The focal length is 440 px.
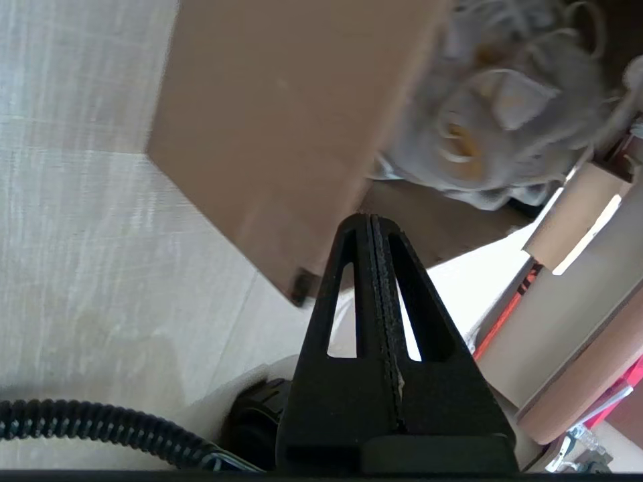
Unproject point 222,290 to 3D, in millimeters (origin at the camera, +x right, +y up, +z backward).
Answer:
(-79, -40, -343)

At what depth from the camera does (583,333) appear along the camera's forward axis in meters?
0.960

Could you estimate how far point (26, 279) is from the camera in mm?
219

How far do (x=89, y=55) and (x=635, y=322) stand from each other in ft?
3.440

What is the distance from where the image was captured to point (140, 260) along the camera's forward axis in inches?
10.46

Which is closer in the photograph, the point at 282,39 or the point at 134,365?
the point at 282,39

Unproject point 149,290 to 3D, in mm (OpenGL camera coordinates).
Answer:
(-113, -33, -287)

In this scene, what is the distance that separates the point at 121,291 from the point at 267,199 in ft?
0.479

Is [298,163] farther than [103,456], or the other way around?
[103,456]

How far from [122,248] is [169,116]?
8.7 centimetres

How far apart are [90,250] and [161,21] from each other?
124 mm

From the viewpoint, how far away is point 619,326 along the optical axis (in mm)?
894

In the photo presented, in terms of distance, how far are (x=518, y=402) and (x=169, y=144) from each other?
1.141 m

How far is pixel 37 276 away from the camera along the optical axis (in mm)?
222

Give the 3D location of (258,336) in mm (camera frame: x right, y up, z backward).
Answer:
(-63, -95, -430)

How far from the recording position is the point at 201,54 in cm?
18.9

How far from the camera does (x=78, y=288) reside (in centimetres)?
24.4

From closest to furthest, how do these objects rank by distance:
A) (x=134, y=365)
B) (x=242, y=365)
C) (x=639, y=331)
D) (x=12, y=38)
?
(x=12, y=38), (x=134, y=365), (x=242, y=365), (x=639, y=331)

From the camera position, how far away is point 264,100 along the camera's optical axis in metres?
0.170

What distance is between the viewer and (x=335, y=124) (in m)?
0.148

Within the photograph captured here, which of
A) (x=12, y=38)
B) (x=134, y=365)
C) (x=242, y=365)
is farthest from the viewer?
(x=242, y=365)

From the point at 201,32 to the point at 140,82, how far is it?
3.9 cm

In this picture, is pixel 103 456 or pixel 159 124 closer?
pixel 159 124
